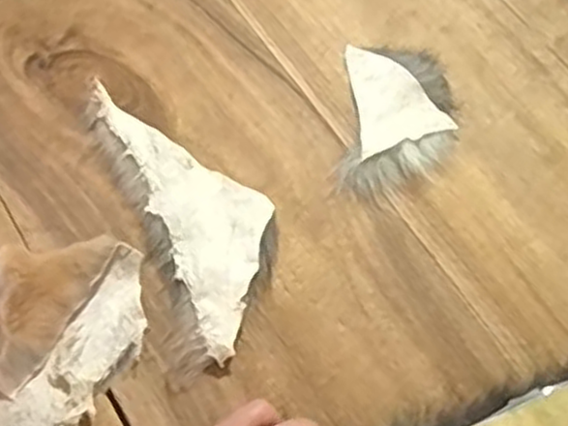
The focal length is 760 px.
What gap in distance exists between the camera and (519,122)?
0.56 metres

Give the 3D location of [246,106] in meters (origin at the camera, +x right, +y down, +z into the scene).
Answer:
(-0.028, -0.078, 0.561)

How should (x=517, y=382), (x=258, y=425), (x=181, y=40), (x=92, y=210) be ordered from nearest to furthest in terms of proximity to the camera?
(x=258, y=425), (x=517, y=382), (x=92, y=210), (x=181, y=40)

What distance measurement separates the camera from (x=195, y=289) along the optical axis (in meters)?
0.48

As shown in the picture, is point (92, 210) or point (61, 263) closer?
point (61, 263)

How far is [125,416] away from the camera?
454 millimetres

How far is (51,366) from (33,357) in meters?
0.01

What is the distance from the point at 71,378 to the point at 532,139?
0.35 metres

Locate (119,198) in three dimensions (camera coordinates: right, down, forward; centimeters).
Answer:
(-11.3, -1.0, 51.7)

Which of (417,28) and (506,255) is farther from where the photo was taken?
(417,28)

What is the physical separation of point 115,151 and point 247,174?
0.09m

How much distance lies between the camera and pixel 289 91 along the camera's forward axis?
568 millimetres

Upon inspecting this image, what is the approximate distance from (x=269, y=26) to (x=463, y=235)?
22.5 cm

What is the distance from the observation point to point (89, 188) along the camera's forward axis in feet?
1.72

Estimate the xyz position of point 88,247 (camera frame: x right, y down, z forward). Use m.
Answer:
(-0.123, 0.022, 0.474)

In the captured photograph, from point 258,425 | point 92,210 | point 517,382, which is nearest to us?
point 258,425

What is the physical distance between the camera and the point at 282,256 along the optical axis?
501 millimetres

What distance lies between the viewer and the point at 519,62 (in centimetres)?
58.2

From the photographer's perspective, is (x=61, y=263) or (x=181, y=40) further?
(x=181, y=40)

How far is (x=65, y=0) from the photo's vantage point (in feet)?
1.99

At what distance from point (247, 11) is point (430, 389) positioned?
32.6 cm

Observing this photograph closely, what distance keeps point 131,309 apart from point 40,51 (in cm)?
23.2

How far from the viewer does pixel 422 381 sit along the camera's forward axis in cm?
46.5
